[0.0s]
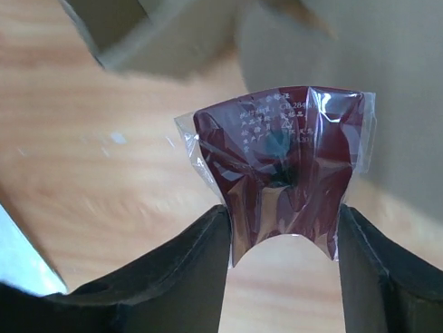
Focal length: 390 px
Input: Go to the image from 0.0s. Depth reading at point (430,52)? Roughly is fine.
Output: 7 inches.
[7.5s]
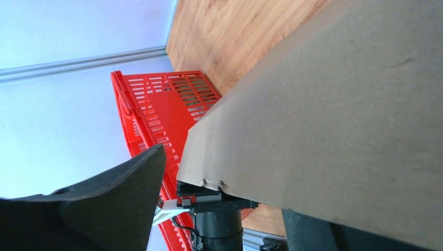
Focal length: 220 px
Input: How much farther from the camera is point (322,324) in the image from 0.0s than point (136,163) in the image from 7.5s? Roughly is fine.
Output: 4 inches.
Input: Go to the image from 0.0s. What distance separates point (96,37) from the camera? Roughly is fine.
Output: 8 inches.
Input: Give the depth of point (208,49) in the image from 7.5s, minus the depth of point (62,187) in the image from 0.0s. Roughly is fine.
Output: 12 inches.
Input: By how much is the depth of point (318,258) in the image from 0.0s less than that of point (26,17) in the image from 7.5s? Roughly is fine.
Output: 13 inches.
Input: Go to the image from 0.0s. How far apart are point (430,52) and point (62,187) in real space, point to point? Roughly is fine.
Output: 10 inches.
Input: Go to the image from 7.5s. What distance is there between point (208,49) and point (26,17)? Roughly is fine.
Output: 18 inches.
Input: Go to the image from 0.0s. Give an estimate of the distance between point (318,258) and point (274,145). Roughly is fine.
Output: 4 inches.
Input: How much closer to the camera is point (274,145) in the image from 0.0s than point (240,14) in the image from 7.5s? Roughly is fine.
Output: 12 inches.
